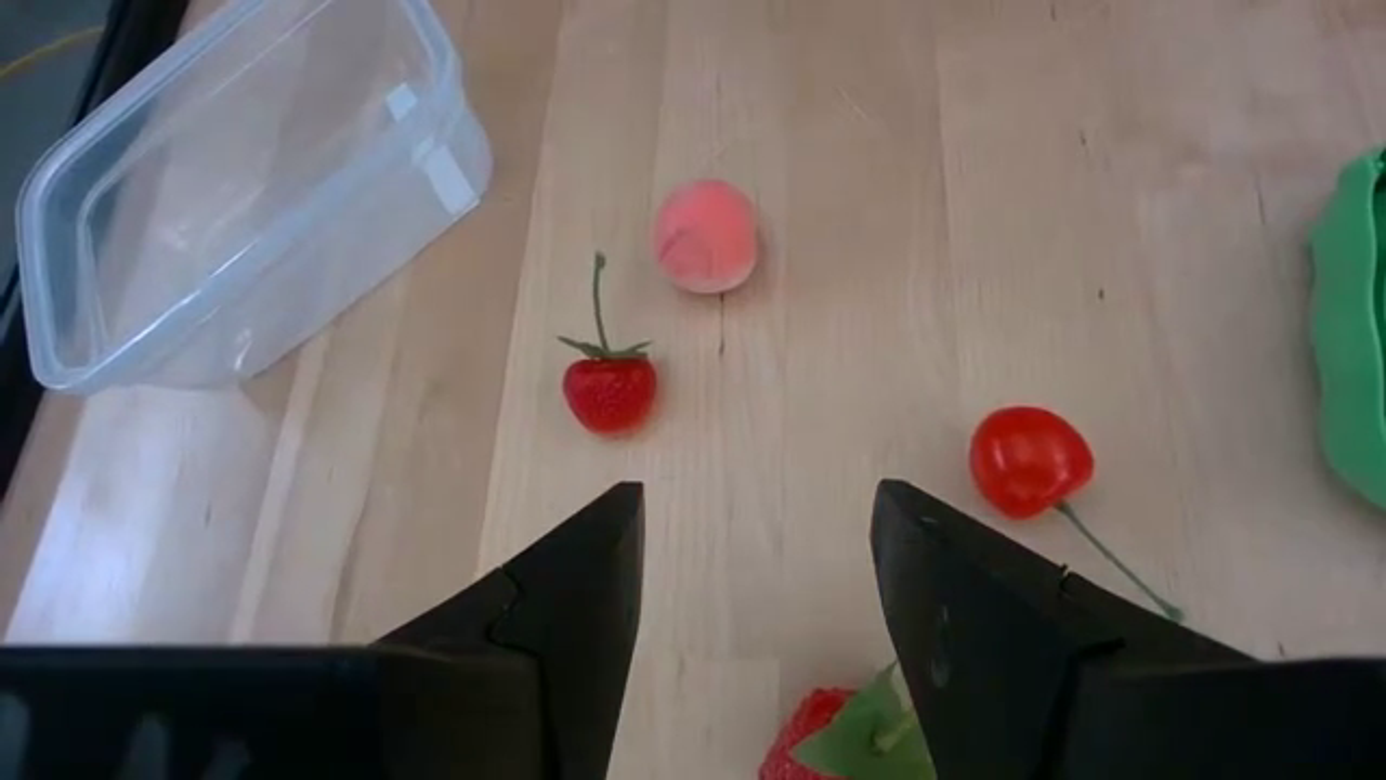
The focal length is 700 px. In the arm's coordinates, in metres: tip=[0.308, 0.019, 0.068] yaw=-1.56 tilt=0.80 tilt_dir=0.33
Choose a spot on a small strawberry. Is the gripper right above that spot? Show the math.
Small strawberry: pixel (611, 391)
Where the gripper would land: (836, 586)
Gap right in the picture ~ -0.056 m
Gap up in the picture ~ 0.054 m
Picture right, in the arm's axes = (cos(yaw), sin(yaw)) = (cos(-1.56), sin(-1.56)) = (0.011, -1.000)
Picture up, in the arm's axes = (-sin(yaw), cos(yaw)) = (1.000, 0.011)
Move = gap right * picture right + gap up * picture up = -0.056 * (0.011, -1.000) + 0.054 * (1.000, 0.011) = (0.053, 0.057) m
New position = tip + move = (0.308, 0.019) + (0.053, 0.057) = (0.361, 0.076) m
Length of the move = sqrt(0.053**2 + 0.057**2) = 0.078 m
Lined up (within 0.02 m)? 0.078 >= 0.02, so no
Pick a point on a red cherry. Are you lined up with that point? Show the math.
Red cherry: pixel (1029, 460)
Where the gripper would land: (836, 586)
Gap right in the picture ~ 0.047 m
Gap up in the picture ~ 0.022 m
Picture right, in the arm's axes = (cos(yaw), sin(yaw)) = (cos(-1.56), sin(-1.56)) = (0.011, -1.000)
Picture up, in the arm's axes = (-sin(yaw), cos(yaw)) = (1.000, 0.011)
Move = gap right * picture right + gap up * picture up = 0.047 * (0.011, -1.000) + 0.022 * (1.000, 0.011) = (0.023, -0.047) m
New position = tip + move = (0.308, 0.019) + (0.023, -0.047) = (0.331, -0.028) m
Length of the move = sqrt(0.023**2 + (-0.047)**2) = 0.052 m
Lined up (within 0.02 m)? 0.052 >= 0.02, so no
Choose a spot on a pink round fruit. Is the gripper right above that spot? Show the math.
Pink round fruit: pixel (709, 235)
Where the gripper would land: (836, 586)
Gap right in the picture ~ -0.024 m
Gap up in the picture ~ 0.094 m
Picture right, in the arm's axes = (cos(yaw), sin(yaw)) = (cos(-1.56), sin(-1.56)) = (0.011, -1.000)
Picture up, in the arm's axes = (-sin(yaw), cos(yaw)) = (1.000, 0.011)
Move = gap right * picture right + gap up * picture up = -0.024 * (0.011, -1.000) + 0.094 * (1.000, 0.011) = (0.094, 0.025) m
New position = tip + move = (0.308, 0.019) + (0.094, 0.025) = (0.402, 0.044) m
Length of the move = sqrt(0.094**2 + 0.025**2) = 0.097 m
Lined up (within 0.02 m)? 0.097 >= 0.02, so no
